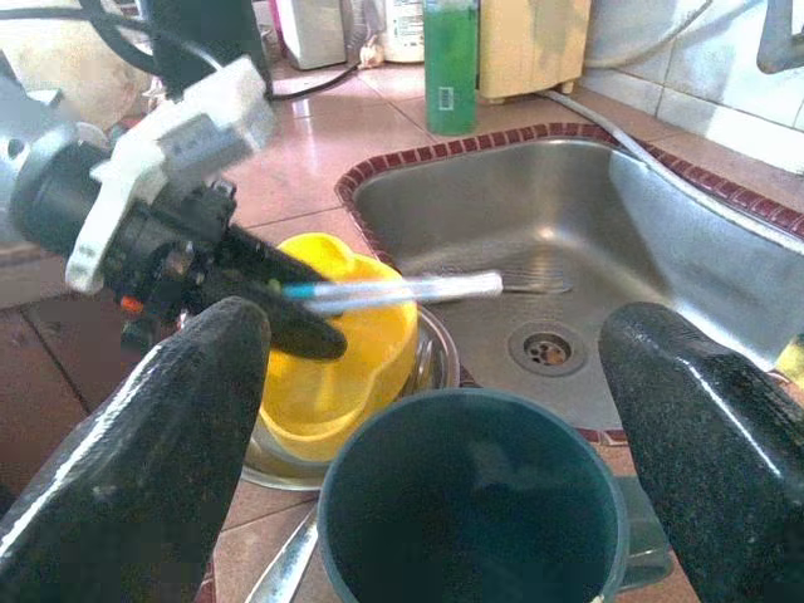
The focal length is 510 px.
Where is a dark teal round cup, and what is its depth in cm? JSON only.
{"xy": [465, 496], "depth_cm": 19.7}
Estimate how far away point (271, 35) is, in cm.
95.4
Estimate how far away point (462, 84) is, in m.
0.580
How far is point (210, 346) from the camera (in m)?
0.076
